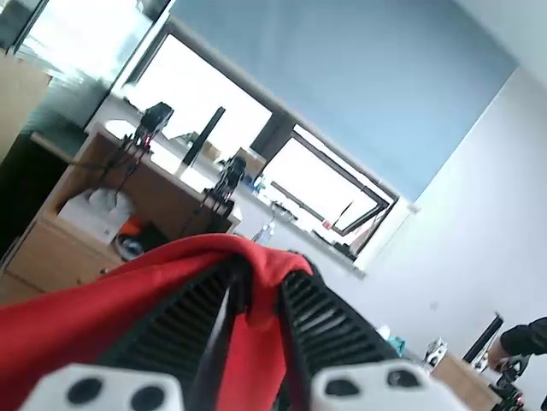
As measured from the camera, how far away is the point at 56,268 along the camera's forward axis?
1426 millimetres

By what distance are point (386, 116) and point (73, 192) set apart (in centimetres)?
173.3

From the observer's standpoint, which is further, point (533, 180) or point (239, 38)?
point (533, 180)

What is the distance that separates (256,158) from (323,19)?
2.919ft

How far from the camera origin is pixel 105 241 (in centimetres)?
150.2

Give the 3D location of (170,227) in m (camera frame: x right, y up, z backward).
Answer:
(-0.481, -0.093, -1.668)

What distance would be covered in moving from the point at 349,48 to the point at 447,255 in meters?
1.47

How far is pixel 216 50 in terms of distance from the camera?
2211 mm

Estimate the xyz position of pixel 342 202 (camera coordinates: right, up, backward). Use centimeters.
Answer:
(38.6, 2.1, -244.5)

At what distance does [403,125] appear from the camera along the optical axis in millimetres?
2351

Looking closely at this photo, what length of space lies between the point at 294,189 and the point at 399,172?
662 millimetres

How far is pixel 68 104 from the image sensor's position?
2099 millimetres

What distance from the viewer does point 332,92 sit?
2.29m

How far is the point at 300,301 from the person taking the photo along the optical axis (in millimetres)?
107

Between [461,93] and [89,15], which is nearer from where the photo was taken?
[89,15]

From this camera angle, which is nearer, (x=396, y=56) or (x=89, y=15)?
(x=89, y=15)

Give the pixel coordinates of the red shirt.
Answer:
(78,325)

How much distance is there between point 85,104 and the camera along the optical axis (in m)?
2.16
